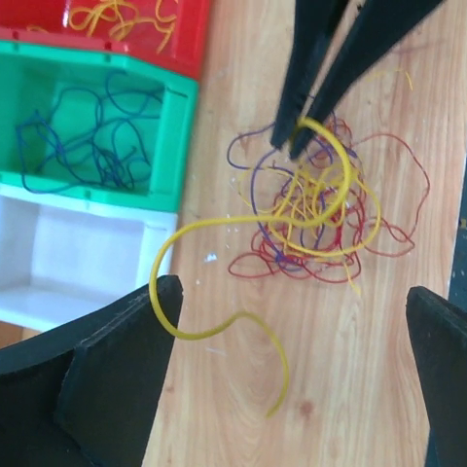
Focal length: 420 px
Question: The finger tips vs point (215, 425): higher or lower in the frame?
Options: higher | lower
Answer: higher

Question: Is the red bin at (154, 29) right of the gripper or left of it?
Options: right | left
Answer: left

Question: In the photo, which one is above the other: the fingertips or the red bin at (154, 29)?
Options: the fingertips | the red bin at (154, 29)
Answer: the red bin at (154, 29)

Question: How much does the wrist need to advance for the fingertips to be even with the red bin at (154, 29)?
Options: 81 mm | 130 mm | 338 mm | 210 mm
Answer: 338 mm

